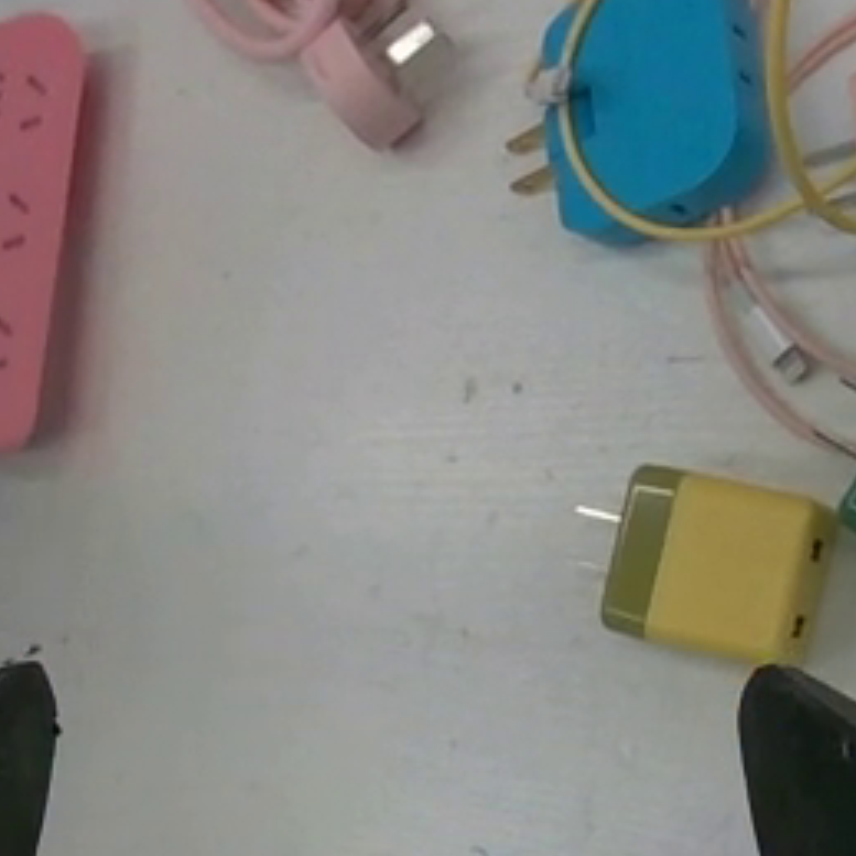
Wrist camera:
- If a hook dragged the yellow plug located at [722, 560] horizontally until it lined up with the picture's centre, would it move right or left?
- Left.
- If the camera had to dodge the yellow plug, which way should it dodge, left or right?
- Left.
